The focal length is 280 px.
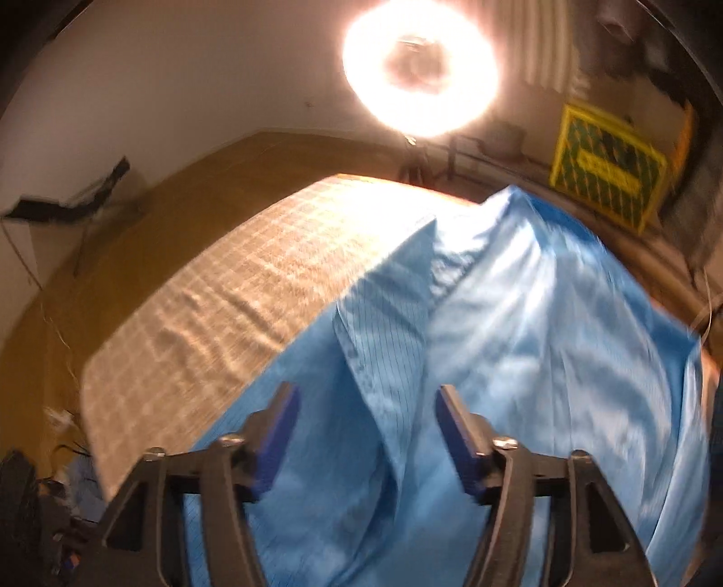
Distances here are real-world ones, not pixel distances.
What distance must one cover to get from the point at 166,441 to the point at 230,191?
1420 mm

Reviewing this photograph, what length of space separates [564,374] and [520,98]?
2.906ft

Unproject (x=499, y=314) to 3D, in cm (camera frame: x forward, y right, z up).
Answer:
(24.4, 13.1, -0.3)

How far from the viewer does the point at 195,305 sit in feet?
1.03

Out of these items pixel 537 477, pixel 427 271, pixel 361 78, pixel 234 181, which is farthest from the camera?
pixel 234 181

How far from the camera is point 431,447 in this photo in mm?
169

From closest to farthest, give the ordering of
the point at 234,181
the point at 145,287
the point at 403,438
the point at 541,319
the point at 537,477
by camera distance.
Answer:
1. the point at 537,477
2. the point at 403,438
3. the point at 541,319
4. the point at 145,287
5. the point at 234,181

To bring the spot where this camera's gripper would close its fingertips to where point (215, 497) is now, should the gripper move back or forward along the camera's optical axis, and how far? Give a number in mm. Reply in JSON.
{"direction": "back", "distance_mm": 82}

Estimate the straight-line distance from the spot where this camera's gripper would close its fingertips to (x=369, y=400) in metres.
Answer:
0.06

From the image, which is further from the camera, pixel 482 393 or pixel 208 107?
pixel 208 107

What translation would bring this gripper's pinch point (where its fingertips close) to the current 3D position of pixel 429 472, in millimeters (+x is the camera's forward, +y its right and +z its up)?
(29, 43, -70)

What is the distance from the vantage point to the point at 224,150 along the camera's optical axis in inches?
72.19

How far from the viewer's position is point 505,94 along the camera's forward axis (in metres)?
0.60

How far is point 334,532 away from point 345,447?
6.4cm

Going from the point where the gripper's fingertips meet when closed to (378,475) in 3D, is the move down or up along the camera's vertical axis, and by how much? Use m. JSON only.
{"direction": "down", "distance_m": 0.074}

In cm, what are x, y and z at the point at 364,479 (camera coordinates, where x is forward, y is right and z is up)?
(16.2, 0.1, -11.3)

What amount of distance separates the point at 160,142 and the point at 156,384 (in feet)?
7.45

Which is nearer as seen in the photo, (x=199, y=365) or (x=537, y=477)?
(x=537, y=477)

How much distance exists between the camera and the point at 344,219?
0.40 metres

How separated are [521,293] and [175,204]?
1.77m

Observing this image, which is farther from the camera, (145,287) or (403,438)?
(145,287)

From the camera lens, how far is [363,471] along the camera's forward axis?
0.17 metres

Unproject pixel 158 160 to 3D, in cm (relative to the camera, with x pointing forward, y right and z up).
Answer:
(151.6, -162.6, 120.1)

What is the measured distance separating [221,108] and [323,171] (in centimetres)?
134.1

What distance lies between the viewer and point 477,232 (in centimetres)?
32.4

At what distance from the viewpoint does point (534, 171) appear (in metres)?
0.71

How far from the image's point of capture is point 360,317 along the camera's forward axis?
0.756ft
